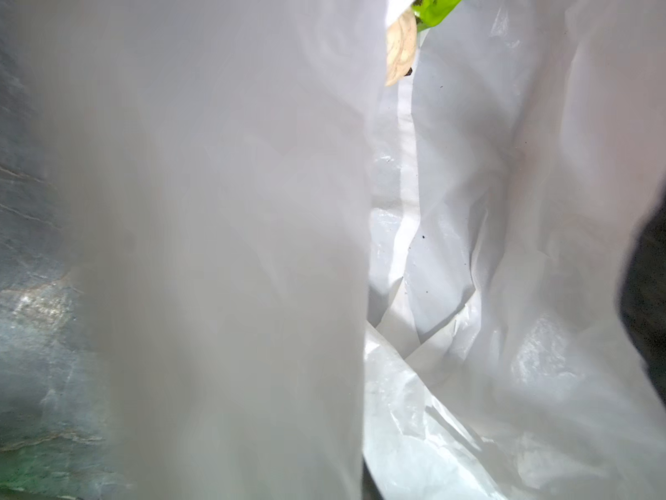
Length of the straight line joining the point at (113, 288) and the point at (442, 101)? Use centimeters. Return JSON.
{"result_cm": 25.0}
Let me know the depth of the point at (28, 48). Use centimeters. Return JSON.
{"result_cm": 10.2}
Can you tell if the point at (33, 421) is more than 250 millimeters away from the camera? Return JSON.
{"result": false}
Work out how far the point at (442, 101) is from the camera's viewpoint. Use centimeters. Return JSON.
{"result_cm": 22.6}
